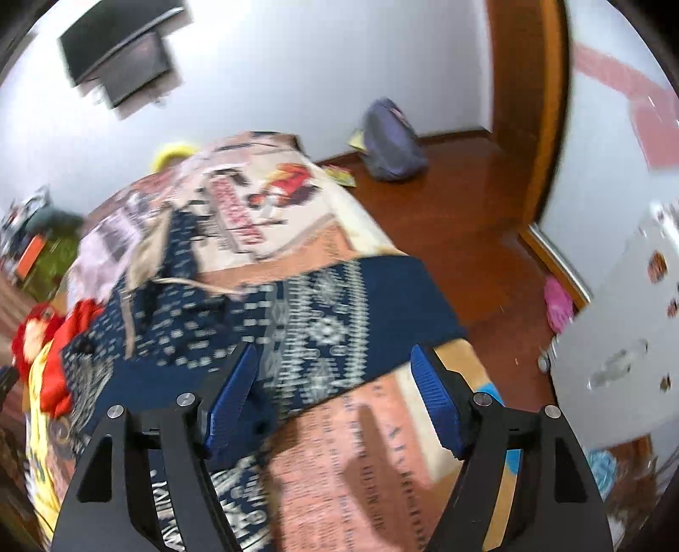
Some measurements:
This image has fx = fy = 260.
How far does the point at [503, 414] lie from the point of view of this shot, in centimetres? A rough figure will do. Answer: That's 6 cm.
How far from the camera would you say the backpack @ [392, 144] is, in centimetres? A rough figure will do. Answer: I'd estimate 119 cm.
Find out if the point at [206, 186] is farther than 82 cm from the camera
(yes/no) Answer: No
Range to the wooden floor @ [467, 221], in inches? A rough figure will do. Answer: Close to 40 in.
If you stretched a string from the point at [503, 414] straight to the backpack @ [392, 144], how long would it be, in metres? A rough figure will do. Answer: Somewhere around 1.37 m.
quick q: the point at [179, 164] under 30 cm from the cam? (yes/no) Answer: No
